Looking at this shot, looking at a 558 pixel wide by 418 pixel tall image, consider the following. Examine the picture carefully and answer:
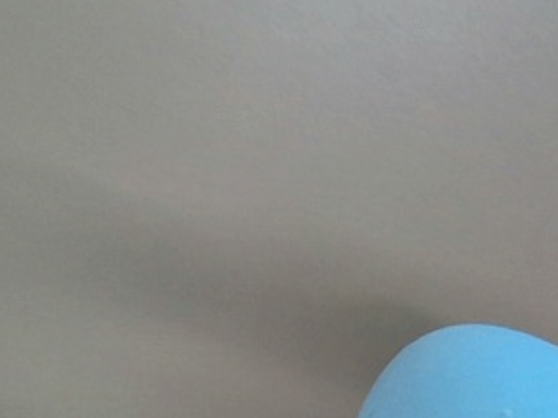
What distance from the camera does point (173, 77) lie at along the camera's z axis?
321 mm

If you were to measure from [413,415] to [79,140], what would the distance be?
0.23 meters

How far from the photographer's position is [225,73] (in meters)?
0.32

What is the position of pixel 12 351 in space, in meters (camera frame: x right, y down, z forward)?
(-0.116, 0.064, 0.347)

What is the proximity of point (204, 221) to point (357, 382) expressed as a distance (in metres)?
0.10

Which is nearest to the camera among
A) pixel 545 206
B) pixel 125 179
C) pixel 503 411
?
pixel 503 411

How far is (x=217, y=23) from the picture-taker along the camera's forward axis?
0.32m

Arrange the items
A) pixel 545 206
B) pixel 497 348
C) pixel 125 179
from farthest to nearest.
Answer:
pixel 125 179
pixel 545 206
pixel 497 348

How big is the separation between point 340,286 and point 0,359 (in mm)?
155

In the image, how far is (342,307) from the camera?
326mm

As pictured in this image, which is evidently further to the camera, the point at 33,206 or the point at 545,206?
the point at 33,206

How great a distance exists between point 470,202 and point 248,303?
10.7 cm

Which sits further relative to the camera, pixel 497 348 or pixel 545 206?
pixel 545 206

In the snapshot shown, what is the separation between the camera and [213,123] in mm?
322

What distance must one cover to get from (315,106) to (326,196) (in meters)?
0.04

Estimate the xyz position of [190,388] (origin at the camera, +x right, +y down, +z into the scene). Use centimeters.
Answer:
(-3.8, 8.1, 34.0)

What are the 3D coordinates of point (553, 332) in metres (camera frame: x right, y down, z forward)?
(0.122, 0.055, 0.315)

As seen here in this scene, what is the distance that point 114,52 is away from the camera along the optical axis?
32.3 centimetres

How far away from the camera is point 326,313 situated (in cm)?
32.7

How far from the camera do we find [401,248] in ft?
1.05

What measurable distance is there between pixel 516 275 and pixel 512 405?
201mm

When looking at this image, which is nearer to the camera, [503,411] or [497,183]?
[503,411]

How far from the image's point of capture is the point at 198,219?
32.8 centimetres
